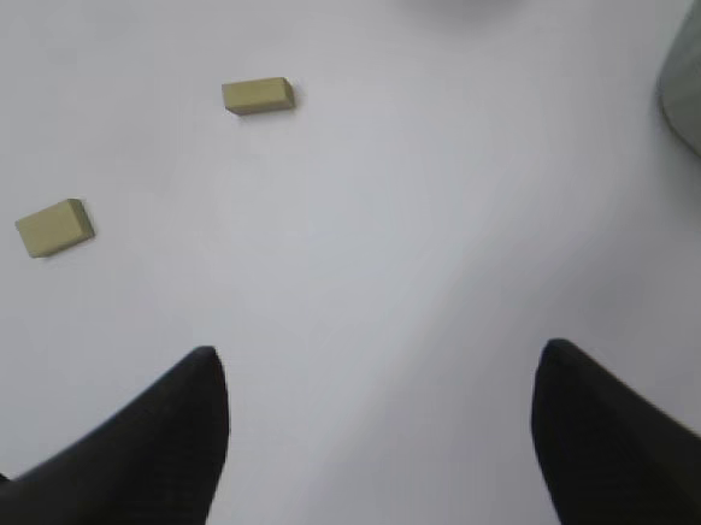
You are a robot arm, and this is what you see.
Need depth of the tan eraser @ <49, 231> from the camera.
Looks like 31.0 centimeters.
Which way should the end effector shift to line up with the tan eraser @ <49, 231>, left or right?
I'm going with left.
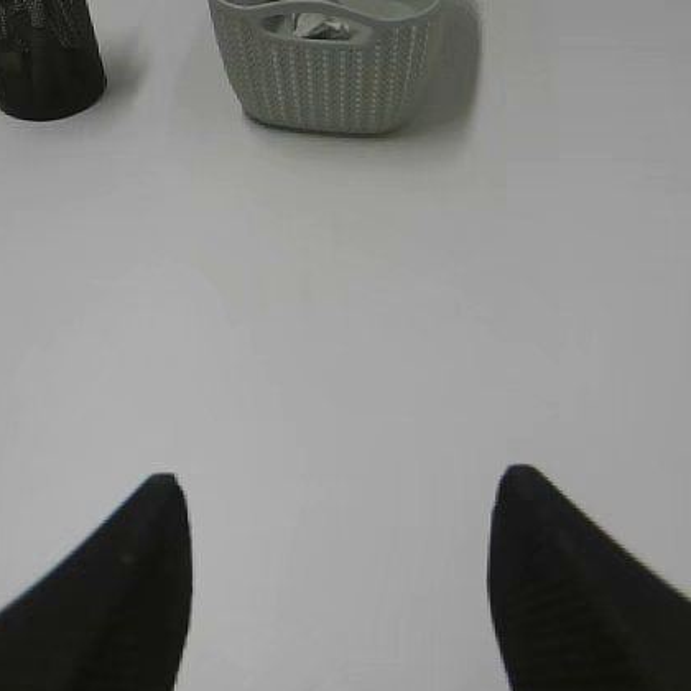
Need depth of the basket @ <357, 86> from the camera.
Looks like 49.5 centimeters.
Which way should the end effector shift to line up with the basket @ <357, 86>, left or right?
I'm going with right.
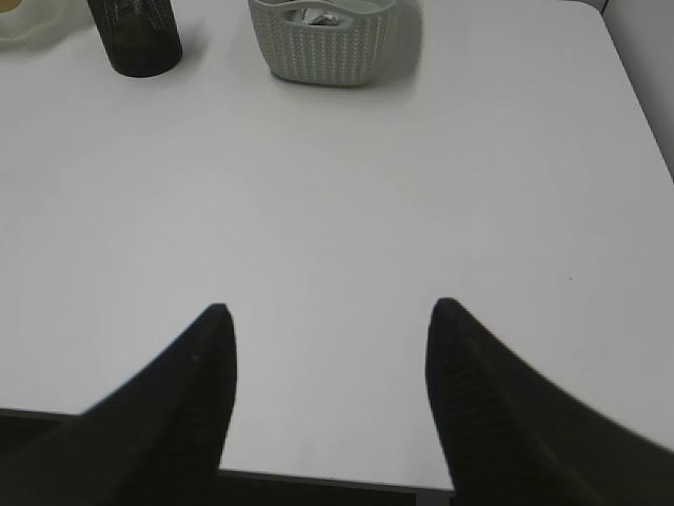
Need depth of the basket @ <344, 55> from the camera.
Looks like 49.5 centimeters.
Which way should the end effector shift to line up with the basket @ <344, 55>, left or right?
I'm going with right.
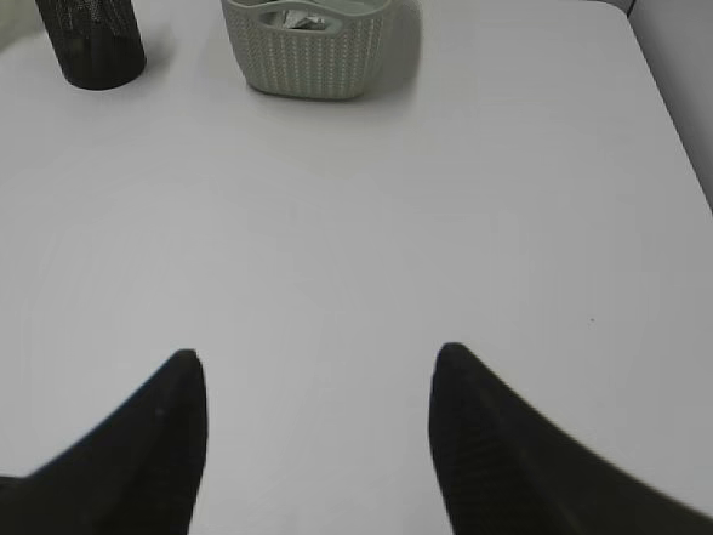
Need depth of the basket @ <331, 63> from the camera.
Looks like 49.5 centimeters.
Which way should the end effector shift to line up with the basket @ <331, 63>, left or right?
I'm going with right.
